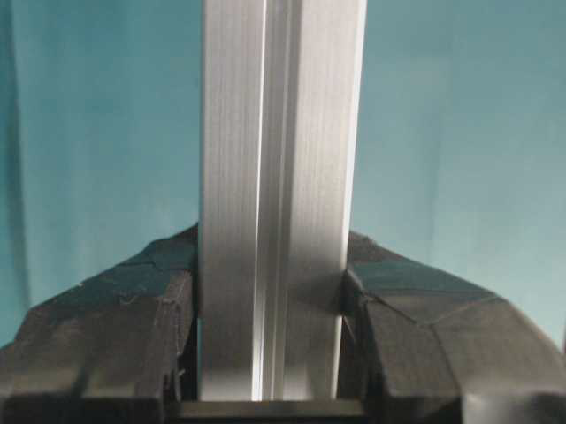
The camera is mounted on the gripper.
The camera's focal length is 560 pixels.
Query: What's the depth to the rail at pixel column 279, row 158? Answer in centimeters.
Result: 11.0 cm
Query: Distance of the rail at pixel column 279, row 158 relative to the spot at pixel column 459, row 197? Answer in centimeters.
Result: 38.2 cm
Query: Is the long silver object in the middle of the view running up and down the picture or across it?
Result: It runs up and down the picture.
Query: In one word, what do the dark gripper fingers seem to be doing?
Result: Grasping
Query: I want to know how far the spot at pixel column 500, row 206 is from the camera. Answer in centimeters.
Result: 46.1 cm
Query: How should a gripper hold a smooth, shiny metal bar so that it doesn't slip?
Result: Squeeze firmly from both sides
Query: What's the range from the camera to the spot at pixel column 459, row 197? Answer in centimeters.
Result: 46.1 cm
